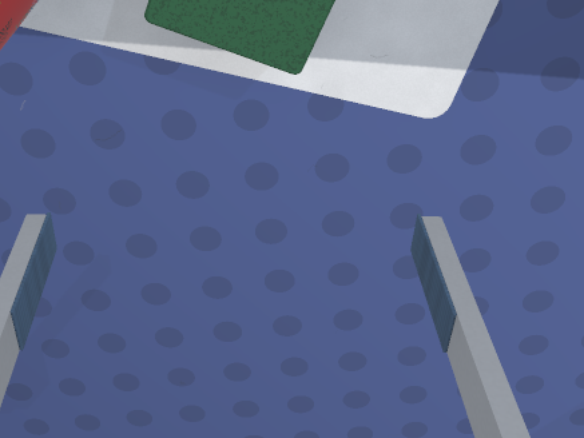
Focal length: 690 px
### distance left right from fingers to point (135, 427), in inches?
2.5 inches left

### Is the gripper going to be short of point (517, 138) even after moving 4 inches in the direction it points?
yes

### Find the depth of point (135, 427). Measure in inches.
roughly 17.1 inches

